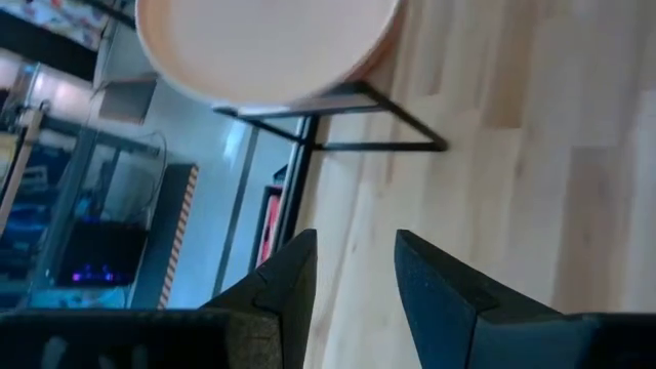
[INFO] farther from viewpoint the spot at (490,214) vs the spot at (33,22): The spot at (33,22)
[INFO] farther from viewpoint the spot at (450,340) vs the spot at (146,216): The spot at (146,216)
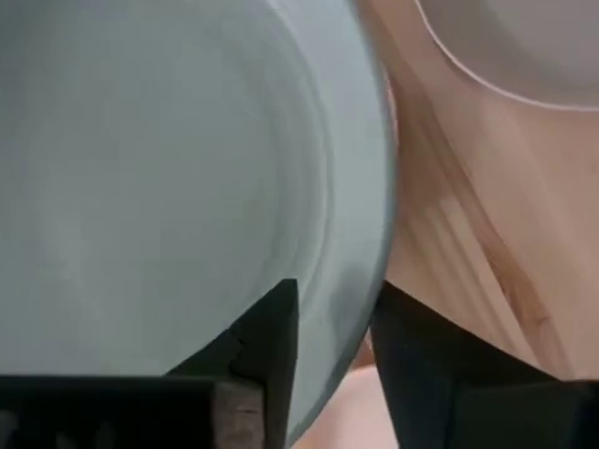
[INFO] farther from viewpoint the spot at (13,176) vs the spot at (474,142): The spot at (474,142)
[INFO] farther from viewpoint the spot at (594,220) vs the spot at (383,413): The spot at (383,413)
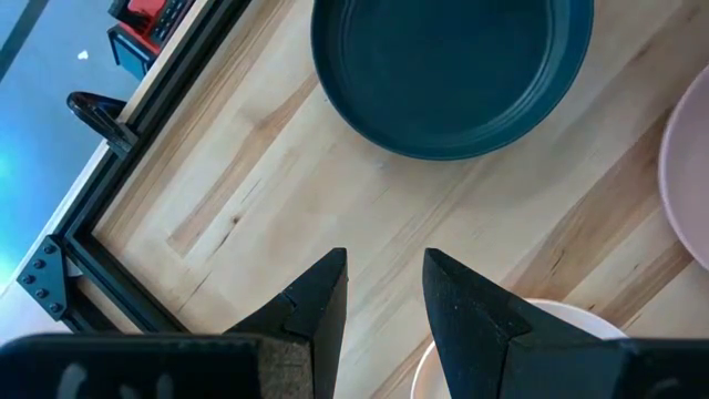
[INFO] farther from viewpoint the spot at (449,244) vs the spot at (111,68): The spot at (111,68)
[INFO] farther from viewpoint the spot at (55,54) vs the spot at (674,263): The spot at (55,54)
